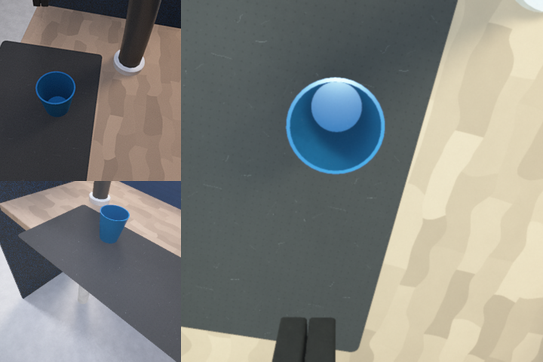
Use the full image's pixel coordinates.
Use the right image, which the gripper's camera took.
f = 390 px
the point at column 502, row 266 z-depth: 51.5 cm
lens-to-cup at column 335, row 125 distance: 42.6 cm
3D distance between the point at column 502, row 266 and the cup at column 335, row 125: 28.5 cm
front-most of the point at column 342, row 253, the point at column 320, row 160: The point at column 320, row 160
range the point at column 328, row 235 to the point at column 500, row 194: 21.3 cm
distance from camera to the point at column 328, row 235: 48.4 cm
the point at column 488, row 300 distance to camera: 53.6 cm
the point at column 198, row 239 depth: 47.8 cm
